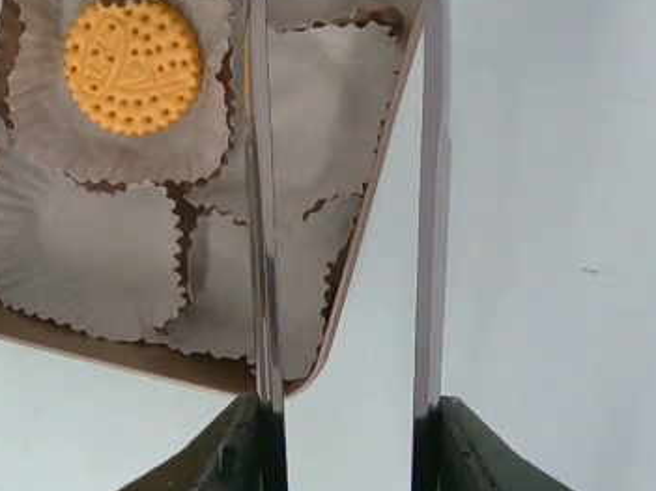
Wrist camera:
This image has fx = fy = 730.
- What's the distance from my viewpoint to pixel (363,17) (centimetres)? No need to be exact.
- 24 centimetres
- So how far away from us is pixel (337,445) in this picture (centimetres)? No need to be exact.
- 32 centimetres
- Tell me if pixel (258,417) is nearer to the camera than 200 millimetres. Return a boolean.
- True
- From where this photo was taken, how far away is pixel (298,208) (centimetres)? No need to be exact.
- 26 centimetres
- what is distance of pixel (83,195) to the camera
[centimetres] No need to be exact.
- 27 centimetres
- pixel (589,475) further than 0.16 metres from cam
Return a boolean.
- True
